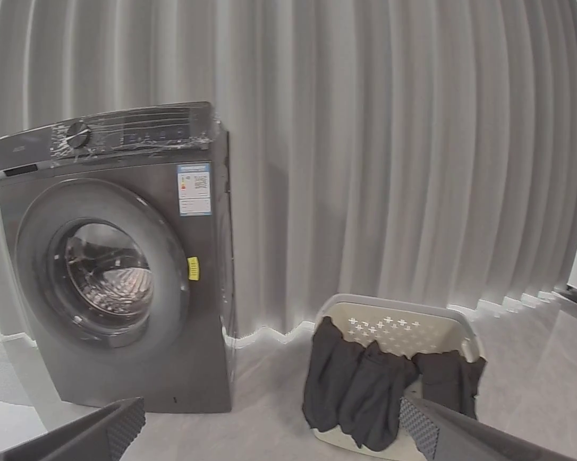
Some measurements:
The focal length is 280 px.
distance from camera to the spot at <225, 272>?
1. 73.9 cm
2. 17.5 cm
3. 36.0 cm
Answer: 1
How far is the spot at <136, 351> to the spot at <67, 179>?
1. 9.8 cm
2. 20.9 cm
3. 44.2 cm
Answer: 3
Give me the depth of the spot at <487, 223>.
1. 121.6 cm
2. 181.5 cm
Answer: 1
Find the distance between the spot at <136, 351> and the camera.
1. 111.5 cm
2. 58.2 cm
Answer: 2
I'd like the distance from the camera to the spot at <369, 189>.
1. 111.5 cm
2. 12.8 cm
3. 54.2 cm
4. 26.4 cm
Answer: 1
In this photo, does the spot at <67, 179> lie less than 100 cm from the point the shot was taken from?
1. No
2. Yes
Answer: 2
